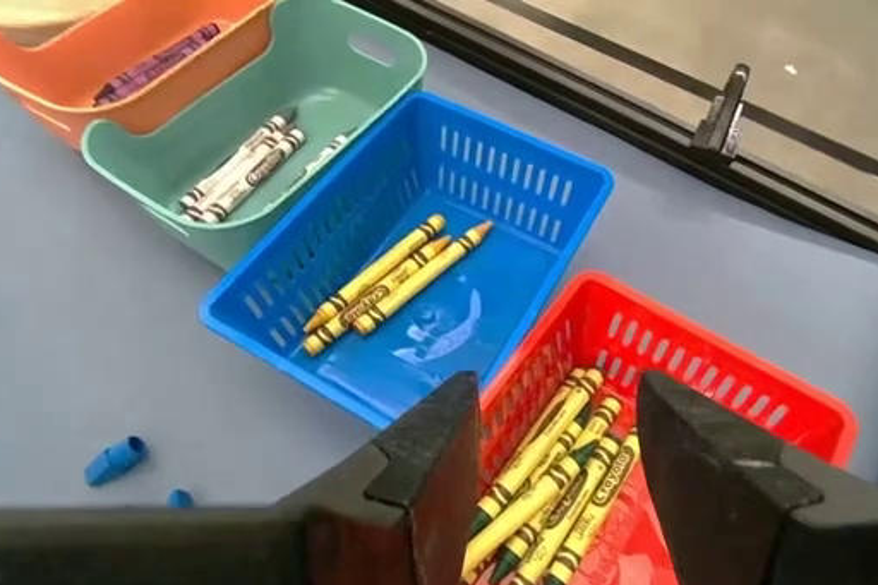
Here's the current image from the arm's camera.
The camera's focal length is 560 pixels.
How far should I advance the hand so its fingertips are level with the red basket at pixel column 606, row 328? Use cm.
12.1 cm.
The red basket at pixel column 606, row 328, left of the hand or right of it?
Hmm, right.
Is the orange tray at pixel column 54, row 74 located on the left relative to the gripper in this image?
Yes.
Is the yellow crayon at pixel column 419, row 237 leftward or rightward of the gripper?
Left.
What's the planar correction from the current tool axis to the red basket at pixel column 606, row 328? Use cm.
It's 3.1 cm to the right and 3.6 cm down.
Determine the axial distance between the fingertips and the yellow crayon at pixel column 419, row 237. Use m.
About 0.187 m along the axis.
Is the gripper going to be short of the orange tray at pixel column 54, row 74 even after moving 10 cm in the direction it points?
Yes.
